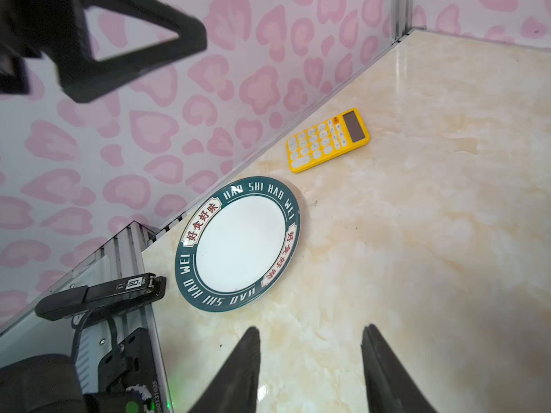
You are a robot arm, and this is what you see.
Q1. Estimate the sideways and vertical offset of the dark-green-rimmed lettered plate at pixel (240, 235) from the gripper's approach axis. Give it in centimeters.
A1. 10.1 to the left, 10.9 down

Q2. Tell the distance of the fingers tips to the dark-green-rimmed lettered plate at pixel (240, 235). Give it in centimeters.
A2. 28.2

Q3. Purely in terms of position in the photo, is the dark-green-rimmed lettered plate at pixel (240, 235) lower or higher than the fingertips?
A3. higher

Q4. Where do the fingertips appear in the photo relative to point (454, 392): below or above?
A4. above

